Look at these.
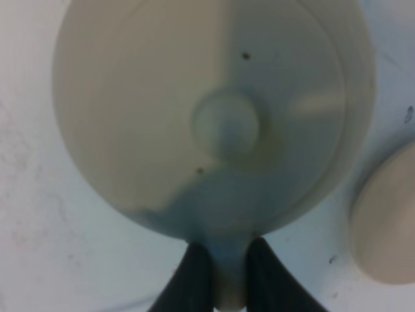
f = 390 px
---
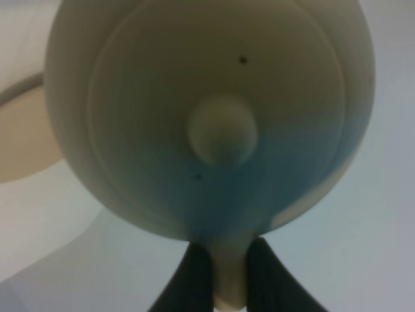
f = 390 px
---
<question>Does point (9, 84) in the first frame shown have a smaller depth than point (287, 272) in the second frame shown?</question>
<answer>No</answer>
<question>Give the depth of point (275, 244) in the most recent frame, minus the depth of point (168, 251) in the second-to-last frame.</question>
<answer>25.5 cm</answer>
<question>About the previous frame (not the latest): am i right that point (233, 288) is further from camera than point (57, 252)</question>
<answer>No</answer>
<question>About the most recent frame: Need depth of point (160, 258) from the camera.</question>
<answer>60.8 cm</answer>
